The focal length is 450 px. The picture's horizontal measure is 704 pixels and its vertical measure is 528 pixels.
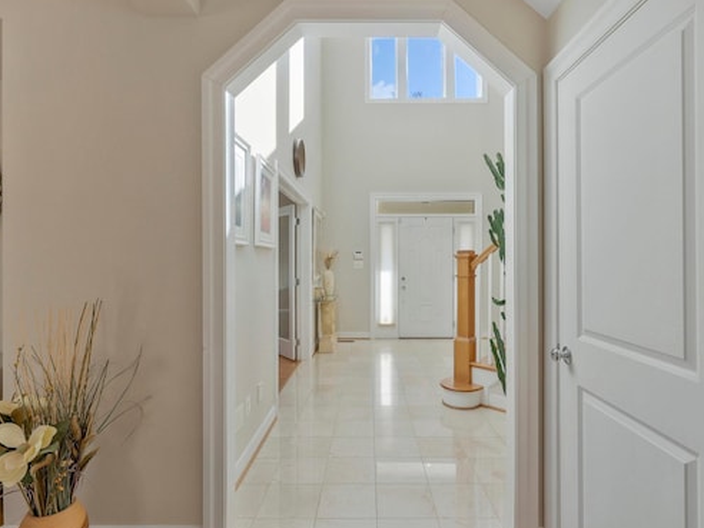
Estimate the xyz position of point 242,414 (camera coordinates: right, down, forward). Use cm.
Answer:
(-64, 88, 265)

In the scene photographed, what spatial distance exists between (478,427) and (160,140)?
273 cm

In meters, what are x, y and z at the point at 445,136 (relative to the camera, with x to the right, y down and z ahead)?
(1.51, -2.04, 7.15)

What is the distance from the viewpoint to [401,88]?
7.30 metres

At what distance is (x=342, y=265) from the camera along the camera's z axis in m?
7.17

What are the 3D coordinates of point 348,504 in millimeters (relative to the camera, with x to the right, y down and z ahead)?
(-14, 1175, 2174)

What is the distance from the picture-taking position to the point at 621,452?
4.27 ft

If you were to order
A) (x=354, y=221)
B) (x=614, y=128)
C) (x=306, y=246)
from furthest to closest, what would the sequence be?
(x=354, y=221) > (x=306, y=246) > (x=614, y=128)

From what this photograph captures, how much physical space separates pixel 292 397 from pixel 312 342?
1834 millimetres

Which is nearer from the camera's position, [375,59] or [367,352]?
[367,352]

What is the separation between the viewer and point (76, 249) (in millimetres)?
1870

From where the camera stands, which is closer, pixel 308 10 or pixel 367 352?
pixel 308 10

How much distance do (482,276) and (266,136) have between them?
462cm

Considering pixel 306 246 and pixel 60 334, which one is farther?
pixel 306 246

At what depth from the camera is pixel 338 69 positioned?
23.8ft

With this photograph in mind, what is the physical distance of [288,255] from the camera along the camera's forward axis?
225 inches

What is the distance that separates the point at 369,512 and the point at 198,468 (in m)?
0.83

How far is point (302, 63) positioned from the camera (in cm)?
546

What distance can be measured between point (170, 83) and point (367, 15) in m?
0.84

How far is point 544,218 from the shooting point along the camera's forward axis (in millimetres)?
1788

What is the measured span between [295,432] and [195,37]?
8.11 feet

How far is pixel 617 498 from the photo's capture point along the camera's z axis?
1.32 meters

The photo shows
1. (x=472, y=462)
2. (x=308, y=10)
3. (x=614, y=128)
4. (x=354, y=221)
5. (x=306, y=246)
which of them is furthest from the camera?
(x=354, y=221)
